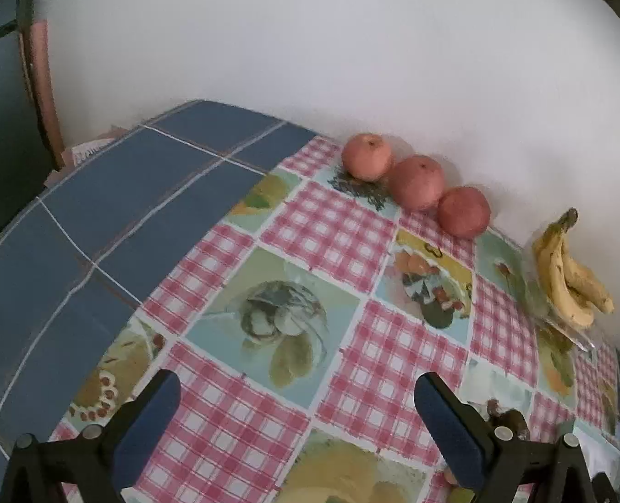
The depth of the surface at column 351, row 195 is 355 mm.
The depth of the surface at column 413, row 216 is 365 mm.
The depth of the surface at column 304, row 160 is 388 mm.
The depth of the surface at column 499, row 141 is 329 mm.
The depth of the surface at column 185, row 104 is 471 mm.
